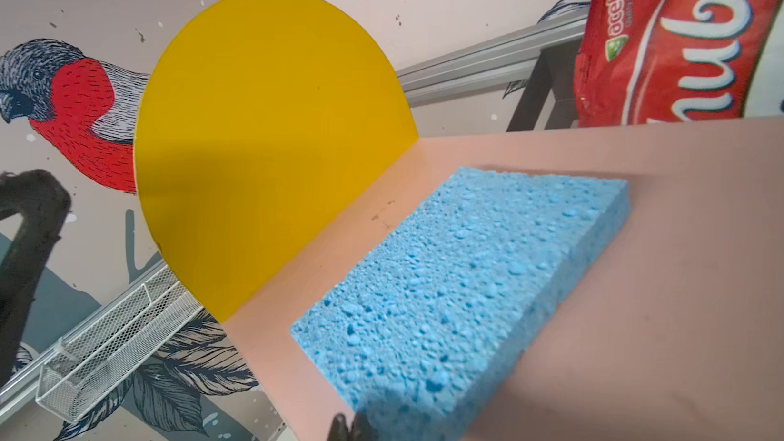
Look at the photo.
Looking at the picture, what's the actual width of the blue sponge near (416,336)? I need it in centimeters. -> About 7.2 cm across.
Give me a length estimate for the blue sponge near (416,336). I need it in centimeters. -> My estimate is 11.6 cm.
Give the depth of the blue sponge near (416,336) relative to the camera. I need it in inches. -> Around 4.3 in.
